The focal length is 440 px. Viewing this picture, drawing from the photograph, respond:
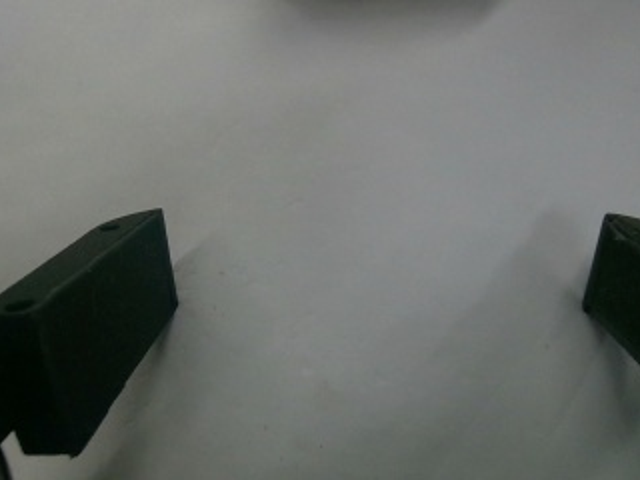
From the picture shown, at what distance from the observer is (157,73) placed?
12.7cm

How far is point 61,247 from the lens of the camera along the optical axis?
106mm

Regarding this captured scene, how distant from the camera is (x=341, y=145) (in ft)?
0.376

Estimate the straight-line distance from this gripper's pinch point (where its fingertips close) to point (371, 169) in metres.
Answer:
0.021

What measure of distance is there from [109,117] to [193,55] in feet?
0.098

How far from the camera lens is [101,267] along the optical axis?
0.069 m

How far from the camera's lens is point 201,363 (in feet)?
0.306

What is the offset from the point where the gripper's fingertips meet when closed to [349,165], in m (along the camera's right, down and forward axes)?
(-0.011, -0.021, 0.001)

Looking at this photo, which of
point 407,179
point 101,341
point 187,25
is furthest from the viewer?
point 187,25

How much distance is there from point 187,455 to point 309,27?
0.119 metres

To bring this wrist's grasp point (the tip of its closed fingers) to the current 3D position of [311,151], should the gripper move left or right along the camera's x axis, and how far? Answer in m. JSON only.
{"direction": "left", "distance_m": 0.020}

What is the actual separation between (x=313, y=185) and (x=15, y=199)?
7.3 cm

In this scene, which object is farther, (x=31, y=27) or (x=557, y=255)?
(x=31, y=27)

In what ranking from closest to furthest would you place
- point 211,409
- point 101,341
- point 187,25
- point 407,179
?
point 101,341 → point 211,409 → point 407,179 → point 187,25

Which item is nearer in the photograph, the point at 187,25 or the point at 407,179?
the point at 407,179

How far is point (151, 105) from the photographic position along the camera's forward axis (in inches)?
4.82

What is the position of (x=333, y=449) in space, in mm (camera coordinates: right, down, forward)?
(3, 41, 85)

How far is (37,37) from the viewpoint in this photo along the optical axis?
0.134 m

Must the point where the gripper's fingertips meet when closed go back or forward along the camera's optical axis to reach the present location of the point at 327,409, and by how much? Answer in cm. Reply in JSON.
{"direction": "back", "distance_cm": 2.3}

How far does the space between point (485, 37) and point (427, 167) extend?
0.174 ft

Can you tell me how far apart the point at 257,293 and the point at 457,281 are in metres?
0.046

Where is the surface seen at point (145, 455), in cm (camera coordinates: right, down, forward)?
(-3.4, 4.2, 8.6)

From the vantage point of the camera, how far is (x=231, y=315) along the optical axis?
9.7cm

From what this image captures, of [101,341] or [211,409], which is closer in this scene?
[101,341]

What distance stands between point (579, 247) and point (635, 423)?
39mm

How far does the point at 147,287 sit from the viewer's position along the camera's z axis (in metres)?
0.080

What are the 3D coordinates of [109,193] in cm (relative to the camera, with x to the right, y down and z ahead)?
(-5.2, -1.2, 11.1)
